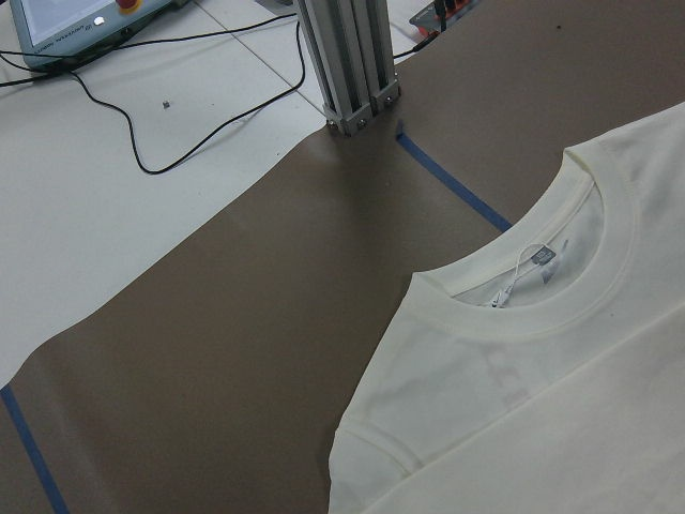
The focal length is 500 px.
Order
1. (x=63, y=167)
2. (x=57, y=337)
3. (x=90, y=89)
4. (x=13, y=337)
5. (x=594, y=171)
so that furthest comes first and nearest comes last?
(x=90, y=89), (x=63, y=167), (x=13, y=337), (x=57, y=337), (x=594, y=171)

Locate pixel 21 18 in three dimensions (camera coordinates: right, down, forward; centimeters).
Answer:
(-48.5, -36.4, 74.6)

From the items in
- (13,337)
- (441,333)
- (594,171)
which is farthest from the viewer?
(13,337)

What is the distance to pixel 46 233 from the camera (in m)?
0.614

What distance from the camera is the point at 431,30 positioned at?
595 millimetres

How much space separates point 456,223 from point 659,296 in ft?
0.502

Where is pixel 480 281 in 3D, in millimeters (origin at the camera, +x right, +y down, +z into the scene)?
(105, 16, 381)

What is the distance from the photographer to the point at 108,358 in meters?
0.414

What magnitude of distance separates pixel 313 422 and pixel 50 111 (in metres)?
0.613

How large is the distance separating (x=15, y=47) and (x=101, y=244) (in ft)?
1.395

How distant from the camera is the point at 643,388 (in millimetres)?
330

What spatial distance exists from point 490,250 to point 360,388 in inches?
5.77

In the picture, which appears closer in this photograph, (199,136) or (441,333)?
(441,333)

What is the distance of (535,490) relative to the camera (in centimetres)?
31.8

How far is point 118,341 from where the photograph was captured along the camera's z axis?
1.375 ft

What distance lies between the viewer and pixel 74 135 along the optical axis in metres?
0.675

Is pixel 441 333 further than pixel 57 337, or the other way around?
pixel 57 337

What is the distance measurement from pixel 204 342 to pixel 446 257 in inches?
8.12

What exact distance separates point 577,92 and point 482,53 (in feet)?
0.312

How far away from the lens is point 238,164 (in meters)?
0.602

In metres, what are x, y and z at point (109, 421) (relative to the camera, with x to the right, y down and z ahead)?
(-0.184, 0.128, 0.393)

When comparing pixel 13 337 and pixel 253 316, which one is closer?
pixel 253 316

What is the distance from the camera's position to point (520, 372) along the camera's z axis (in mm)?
349
